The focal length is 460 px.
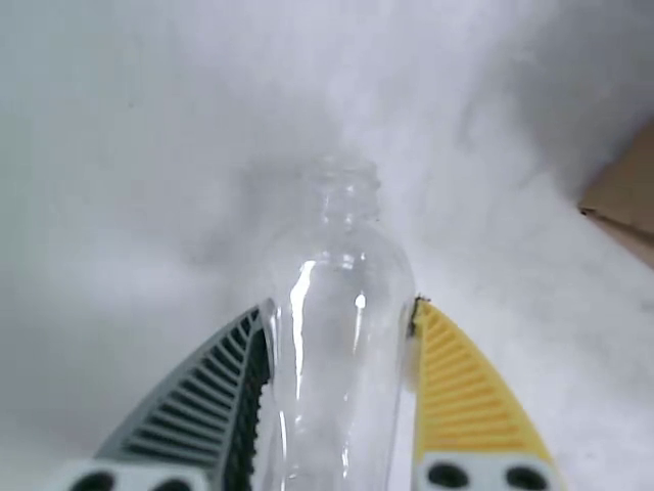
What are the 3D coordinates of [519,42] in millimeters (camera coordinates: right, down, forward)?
(47, -47, 109)

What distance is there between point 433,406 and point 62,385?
118mm

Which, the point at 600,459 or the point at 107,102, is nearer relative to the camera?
the point at 107,102

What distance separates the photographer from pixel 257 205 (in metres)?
0.12

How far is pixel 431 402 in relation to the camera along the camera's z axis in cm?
9.0

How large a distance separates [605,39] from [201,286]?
0.12 meters

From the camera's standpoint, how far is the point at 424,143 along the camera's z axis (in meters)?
0.12

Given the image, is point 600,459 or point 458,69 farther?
point 600,459

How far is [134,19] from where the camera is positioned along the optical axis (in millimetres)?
107

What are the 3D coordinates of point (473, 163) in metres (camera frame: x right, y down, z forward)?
(0.039, -0.020, 0.118)

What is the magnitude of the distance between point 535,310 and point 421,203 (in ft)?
0.16

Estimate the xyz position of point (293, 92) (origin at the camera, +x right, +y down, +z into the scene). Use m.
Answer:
(-0.006, -0.036, 0.111)

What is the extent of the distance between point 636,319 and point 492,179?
0.06 meters

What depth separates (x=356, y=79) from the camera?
110 millimetres

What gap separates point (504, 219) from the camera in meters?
0.12

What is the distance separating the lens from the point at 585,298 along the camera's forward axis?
0.440ft

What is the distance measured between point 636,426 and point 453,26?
13.8cm

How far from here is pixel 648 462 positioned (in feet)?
0.51

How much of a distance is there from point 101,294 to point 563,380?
141 millimetres

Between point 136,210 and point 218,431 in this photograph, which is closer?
point 218,431

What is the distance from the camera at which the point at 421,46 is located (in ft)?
0.35
